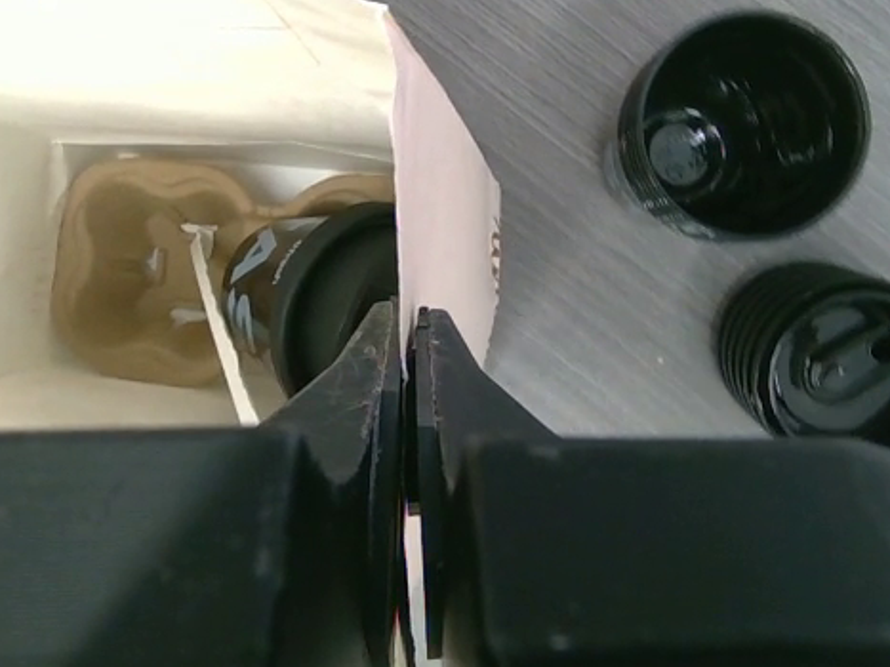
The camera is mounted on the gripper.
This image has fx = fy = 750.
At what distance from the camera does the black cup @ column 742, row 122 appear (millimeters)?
~346mm.

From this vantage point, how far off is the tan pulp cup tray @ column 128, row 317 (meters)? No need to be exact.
~0.37m.

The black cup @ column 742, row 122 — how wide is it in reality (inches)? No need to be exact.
~4in.

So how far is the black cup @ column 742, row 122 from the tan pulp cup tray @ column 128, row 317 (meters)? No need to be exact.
~0.31m.

